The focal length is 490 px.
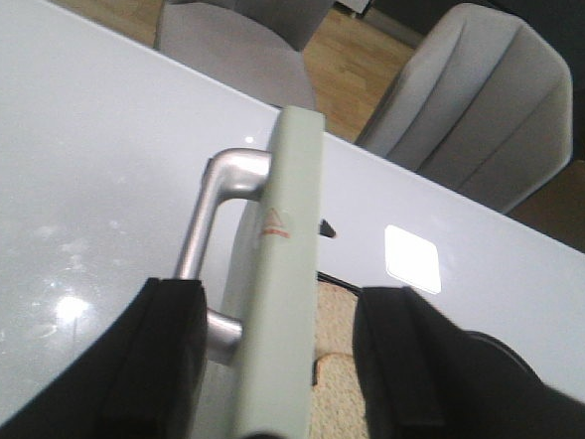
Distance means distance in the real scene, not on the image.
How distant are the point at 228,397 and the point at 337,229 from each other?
53.2cm

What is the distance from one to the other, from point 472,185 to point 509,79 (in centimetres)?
28.3

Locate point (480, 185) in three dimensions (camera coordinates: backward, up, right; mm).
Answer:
(-1305, 92, 500)

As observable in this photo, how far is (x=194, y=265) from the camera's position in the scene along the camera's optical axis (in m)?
0.169

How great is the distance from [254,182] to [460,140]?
119.4 cm

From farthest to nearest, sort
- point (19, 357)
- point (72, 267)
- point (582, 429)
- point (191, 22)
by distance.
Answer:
point (191, 22) → point (72, 267) → point (19, 357) → point (582, 429)

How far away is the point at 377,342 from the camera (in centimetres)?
9.0

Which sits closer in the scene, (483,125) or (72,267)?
(72,267)

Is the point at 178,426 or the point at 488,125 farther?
the point at 488,125

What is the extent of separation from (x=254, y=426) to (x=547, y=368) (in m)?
0.699

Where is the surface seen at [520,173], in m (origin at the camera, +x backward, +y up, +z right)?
(-1.233, 0.117, 0.574)

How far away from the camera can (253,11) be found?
1.508 meters

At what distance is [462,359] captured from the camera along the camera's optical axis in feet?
0.273

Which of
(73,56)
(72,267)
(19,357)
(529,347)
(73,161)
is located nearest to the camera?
(19,357)

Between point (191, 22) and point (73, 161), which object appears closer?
point (73, 161)

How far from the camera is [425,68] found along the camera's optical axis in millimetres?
1115

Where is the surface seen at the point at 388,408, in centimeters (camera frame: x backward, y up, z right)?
(-7.8, -2.9, 1.5)

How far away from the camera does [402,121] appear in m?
1.209

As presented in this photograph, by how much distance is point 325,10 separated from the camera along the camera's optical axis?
4.690ft

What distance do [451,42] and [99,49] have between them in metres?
0.808

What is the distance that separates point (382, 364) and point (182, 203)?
49.5 centimetres

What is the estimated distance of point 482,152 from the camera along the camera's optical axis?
127.9 centimetres

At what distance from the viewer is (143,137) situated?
58.9cm
